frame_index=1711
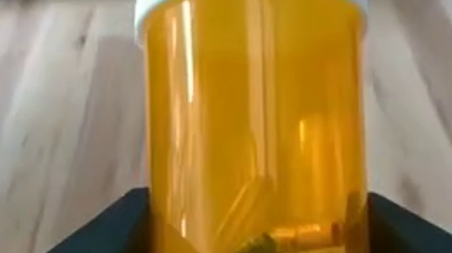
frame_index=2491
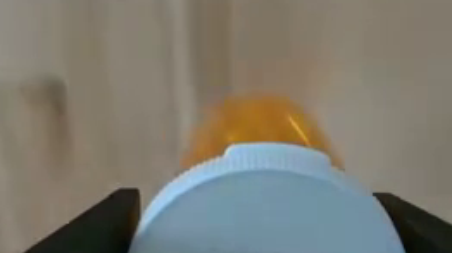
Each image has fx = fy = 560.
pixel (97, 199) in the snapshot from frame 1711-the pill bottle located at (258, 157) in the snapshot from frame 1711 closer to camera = The pill bottle located at (258, 157) in the snapshot from frame 1711.
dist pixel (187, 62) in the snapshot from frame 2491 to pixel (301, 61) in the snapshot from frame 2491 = 0.036 m.
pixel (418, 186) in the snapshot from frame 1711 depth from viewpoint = 0.343 m.
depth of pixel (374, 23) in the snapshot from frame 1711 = 0.464 m.
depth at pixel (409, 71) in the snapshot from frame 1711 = 0.419 m.
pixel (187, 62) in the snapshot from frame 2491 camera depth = 0.181 m.
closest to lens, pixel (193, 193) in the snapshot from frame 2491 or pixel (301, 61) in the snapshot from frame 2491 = Pixel (193, 193) in the snapshot from frame 2491.
